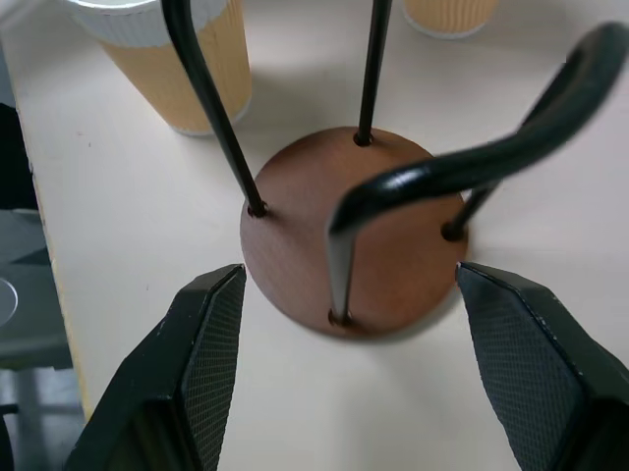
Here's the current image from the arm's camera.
Q: The spot at x=466, y=237 — depth?
[A] 7.2 inches [B] 11.9 inches
A: A
Q: Is the spot at x=382, y=24 more in the foreground than the spot at x=462, y=200?
[A] No [B] Yes
A: B
Q: Which is more close to camera, the spot at x=400, y=170 or the spot at x=230, y=52?
[A] the spot at x=400, y=170 [B] the spot at x=230, y=52
A: A
Q: How far back from the lens is the spot at x=291, y=151?
[A] 8.0 inches [B] 12.9 inches [C] 5.0 inches [D] 20.6 inches
A: A
Q: Depth reading at the spot at x=474, y=212?
[A] 2.0 inches [B] 6.3 inches [C] 3.5 inches
A: B
